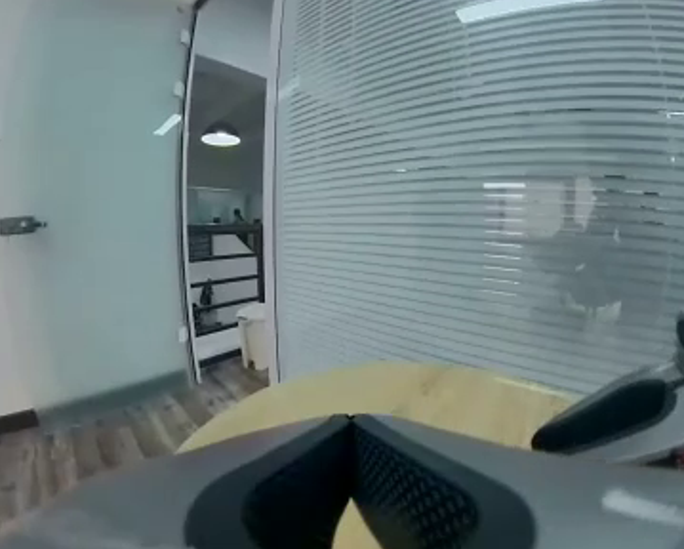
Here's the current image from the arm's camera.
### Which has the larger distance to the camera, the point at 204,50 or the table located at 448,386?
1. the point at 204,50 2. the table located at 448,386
1

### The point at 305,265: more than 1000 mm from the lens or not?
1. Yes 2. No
2

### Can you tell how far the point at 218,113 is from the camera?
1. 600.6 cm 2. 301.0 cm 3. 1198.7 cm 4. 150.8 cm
4

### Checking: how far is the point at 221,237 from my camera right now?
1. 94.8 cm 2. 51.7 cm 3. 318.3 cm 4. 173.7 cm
4

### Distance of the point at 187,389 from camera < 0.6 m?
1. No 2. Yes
1

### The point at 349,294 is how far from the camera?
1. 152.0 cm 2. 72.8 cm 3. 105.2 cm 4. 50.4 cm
2

